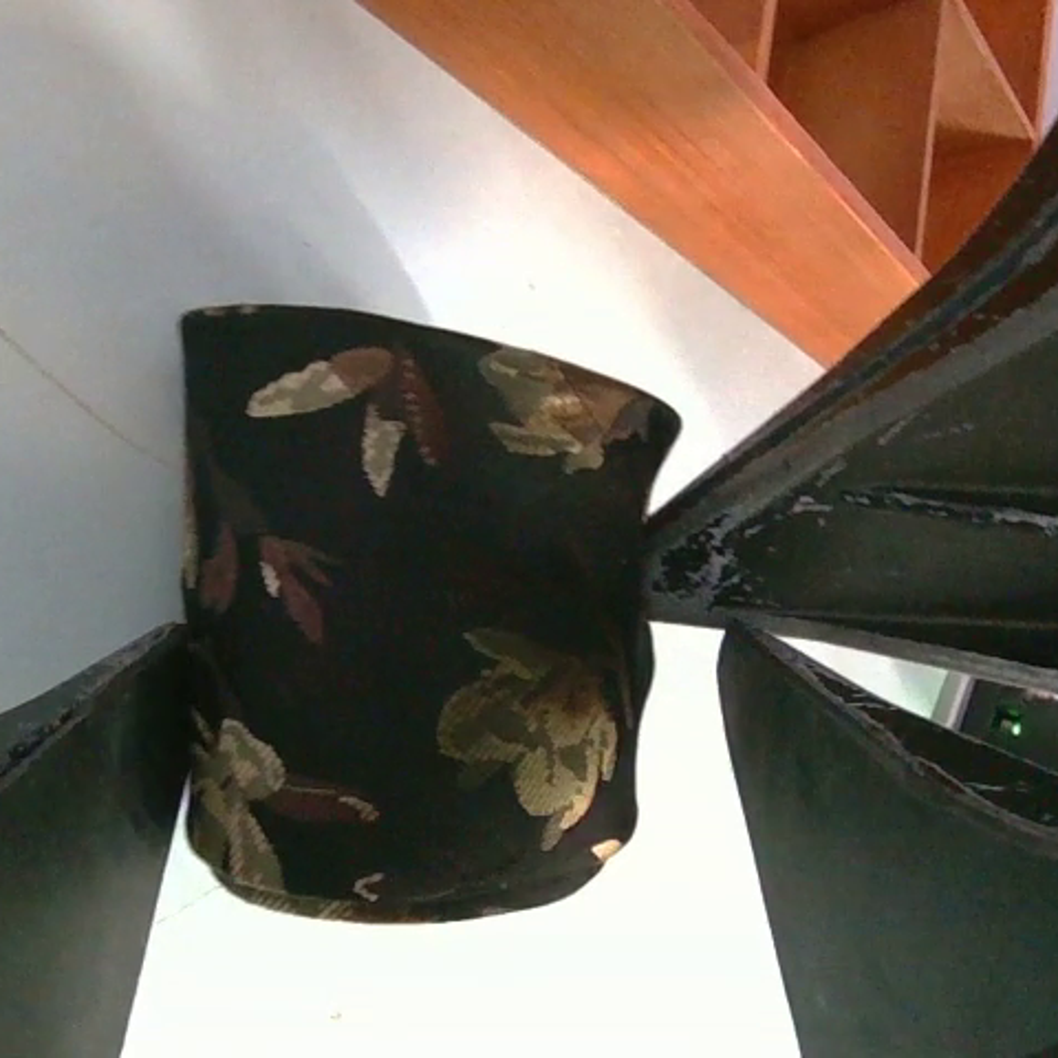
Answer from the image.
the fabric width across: 2.6 inches
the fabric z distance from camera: 4.9 inches
